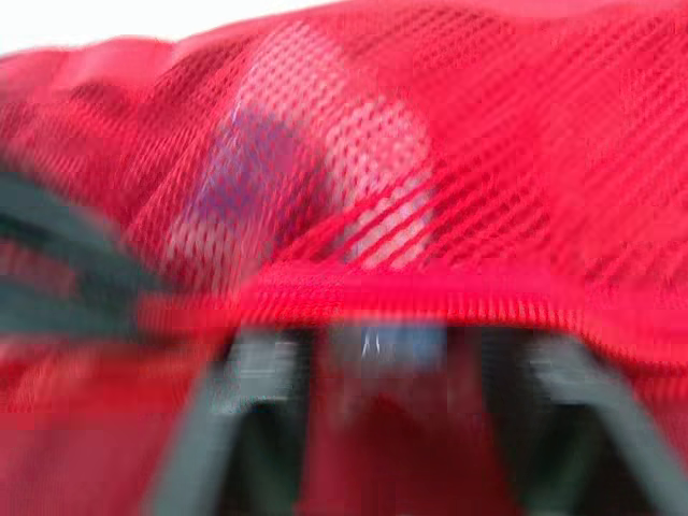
Between the surface at x=324, y=111 and the surface at x=548, y=245, which is nearer the lens? Answer: surface at x=548, y=245
How far do you reckon the surface at x=548, y=245 is from the surface at x=324, y=111 (cm)? Leave out the unit. Answer: 6.3
Measure the surface at x=438, y=37 to the surface at x=506, y=214, straight line. I need it in cm. Leave out the unit. Answer: 6.5
depth from camera for the surface at x=438, y=37
I need it in cm. Leave out the unit. Answer: 11.9
How far from the camera would you say the surface at x=346, y=60 is (cm)? Leave out the unit. Answer: 11.8
